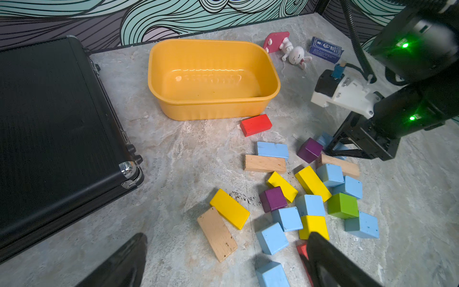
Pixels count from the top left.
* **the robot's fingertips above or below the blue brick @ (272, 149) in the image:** below
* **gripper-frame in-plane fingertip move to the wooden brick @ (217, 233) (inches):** 0.5 to the left and 4.2 down
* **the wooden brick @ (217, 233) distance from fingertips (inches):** 5.3
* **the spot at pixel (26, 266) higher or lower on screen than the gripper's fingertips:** lower
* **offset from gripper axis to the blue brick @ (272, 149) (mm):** 88 to the right and 56 down
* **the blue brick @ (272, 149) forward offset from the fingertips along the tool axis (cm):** 20.7
